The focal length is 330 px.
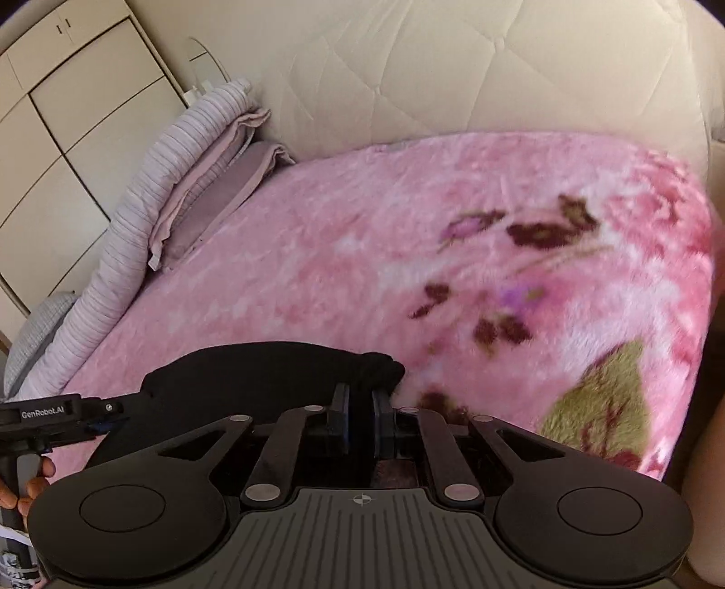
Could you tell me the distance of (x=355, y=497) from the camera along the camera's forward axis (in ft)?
0.185

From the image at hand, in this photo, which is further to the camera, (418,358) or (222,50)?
(222,50)

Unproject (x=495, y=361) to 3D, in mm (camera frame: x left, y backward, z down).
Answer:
(-61, -144, 21)

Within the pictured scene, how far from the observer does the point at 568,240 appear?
16.7cm

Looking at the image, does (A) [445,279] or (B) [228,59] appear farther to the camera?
(B) [228,59]

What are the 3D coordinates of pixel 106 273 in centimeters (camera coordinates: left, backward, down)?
(58.2, -62.3, -9.2)

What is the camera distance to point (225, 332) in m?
0.318

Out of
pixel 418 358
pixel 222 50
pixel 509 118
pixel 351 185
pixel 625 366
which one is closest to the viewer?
pixel 625 366

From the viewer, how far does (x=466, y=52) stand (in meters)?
0.292

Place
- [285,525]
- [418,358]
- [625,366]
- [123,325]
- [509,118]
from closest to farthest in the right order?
[285,525] → [625,366] → [418,358] → [509,118] → [123,325]

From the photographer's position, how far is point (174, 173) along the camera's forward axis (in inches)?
25.83

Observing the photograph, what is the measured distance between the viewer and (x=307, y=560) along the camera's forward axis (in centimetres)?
4.1

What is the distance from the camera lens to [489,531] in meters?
0.046

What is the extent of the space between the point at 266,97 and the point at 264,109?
34mm

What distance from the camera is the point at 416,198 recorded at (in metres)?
0.306

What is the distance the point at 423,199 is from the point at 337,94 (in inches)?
14.86

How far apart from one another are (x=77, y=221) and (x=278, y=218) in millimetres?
2066

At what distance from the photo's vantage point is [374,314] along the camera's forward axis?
0.216 m

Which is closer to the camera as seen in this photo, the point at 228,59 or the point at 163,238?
the point at 163,238

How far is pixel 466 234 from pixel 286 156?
2.373 feet

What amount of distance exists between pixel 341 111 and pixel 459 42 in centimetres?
29.6

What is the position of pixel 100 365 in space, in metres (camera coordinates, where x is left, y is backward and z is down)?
(0.516, -0.529, 0.103)

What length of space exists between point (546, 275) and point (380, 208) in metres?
0.205
